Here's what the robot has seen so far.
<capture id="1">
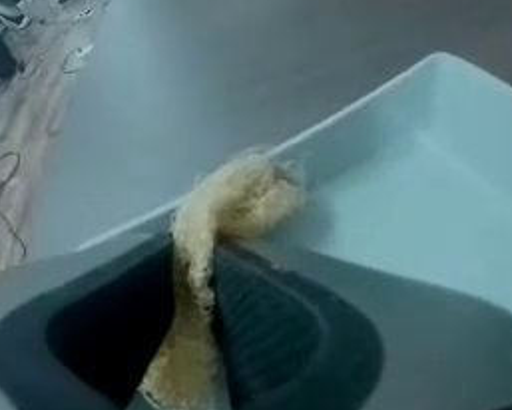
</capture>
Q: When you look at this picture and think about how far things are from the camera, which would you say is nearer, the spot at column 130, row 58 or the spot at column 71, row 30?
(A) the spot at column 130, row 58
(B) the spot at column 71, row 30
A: (A)
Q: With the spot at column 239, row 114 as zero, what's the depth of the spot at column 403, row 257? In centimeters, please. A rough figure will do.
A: -7 cm
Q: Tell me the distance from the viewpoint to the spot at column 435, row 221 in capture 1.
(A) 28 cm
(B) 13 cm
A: (B)
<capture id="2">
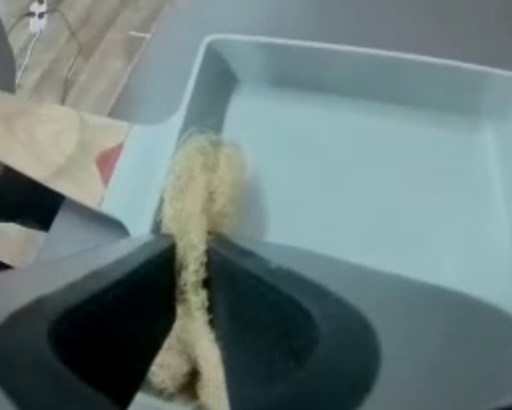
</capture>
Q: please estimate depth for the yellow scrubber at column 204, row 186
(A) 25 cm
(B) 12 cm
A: (B)
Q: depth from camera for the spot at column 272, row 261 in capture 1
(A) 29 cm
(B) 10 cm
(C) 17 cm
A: (B)
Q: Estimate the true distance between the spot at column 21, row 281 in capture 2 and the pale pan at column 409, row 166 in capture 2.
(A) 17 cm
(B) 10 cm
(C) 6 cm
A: (A)
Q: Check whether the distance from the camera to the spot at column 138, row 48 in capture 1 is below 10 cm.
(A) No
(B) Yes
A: (A)
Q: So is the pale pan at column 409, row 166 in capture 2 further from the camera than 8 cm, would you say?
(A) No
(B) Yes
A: (B)
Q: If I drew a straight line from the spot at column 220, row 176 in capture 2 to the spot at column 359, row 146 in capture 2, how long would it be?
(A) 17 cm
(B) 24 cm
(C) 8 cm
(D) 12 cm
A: (C)
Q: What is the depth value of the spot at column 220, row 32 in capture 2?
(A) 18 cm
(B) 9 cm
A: (A)
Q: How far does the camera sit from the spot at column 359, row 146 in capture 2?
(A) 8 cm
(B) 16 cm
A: (B)
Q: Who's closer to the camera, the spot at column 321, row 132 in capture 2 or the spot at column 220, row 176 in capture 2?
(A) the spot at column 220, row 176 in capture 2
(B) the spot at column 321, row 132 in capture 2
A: (A)
